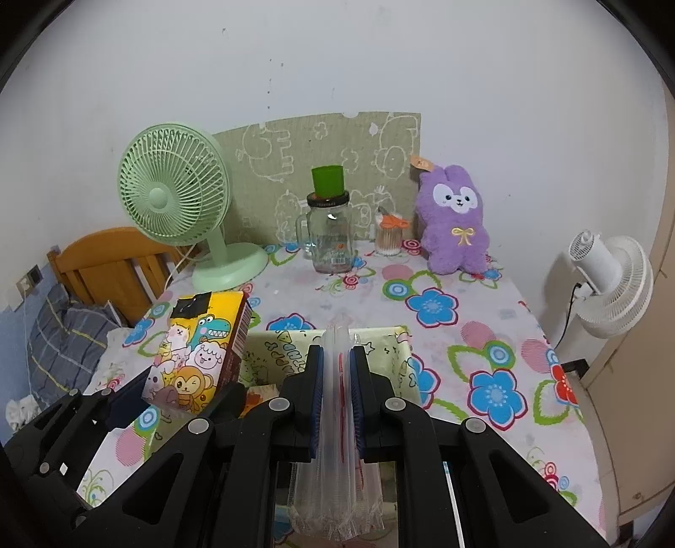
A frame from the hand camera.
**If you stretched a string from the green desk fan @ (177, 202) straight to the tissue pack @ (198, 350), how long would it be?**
They're about 30.5 cm apart.

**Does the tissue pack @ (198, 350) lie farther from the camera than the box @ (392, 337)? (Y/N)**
N

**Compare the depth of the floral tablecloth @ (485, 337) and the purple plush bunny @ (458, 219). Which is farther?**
The purple plush bunny lies farther out.

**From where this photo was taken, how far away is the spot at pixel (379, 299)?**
Roughly 40.3 cm from the viewpoint.

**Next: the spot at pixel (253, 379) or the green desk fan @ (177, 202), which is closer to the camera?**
The spot at pixel (253, 379), it seems.

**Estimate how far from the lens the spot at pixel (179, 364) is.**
The depth is 11.4 cm.

